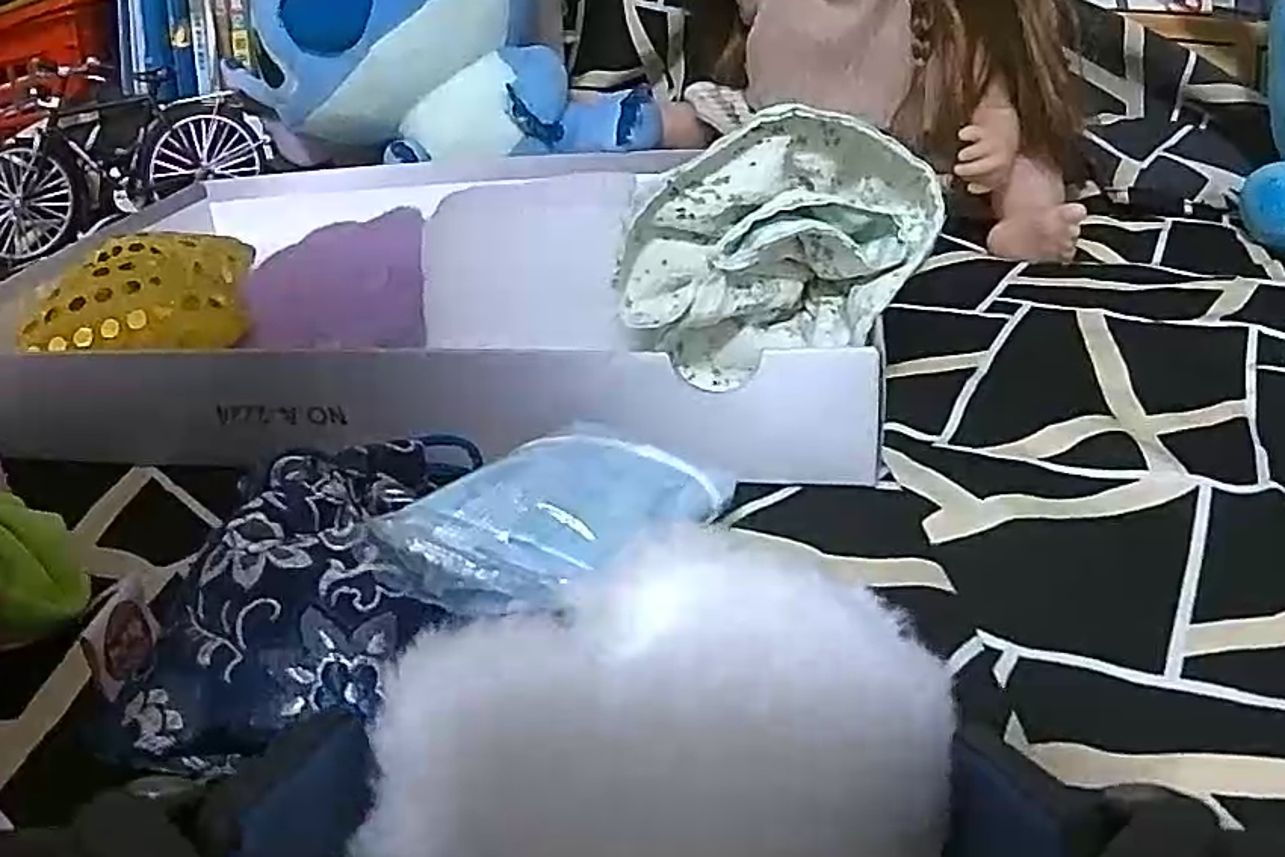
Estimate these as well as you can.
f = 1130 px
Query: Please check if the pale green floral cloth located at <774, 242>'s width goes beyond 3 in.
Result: No
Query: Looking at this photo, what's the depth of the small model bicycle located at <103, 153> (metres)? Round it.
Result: 0.54 m
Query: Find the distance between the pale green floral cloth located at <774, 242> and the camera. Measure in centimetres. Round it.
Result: 27 cm
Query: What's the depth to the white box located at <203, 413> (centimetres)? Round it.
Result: 28 cm
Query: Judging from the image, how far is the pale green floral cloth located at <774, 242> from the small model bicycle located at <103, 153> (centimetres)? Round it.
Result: 44 cm
